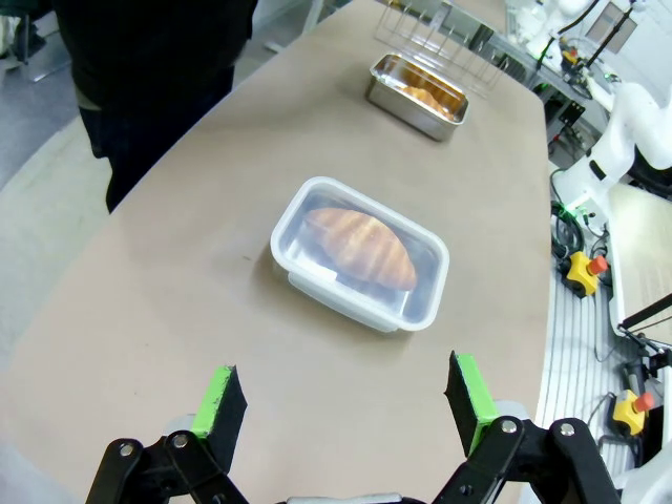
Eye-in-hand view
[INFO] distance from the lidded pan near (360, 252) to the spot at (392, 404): 17.2 cm
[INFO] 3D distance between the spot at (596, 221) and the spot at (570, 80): 116.9 cm
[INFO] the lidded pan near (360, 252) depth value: 42.0 cm
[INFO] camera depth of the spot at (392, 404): 39.1 cm
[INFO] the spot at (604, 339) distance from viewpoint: 74.6 cm
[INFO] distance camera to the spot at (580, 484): 6.5 cm
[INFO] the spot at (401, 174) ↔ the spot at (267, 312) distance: 30.5 cm
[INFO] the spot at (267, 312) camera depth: 40.0 cm
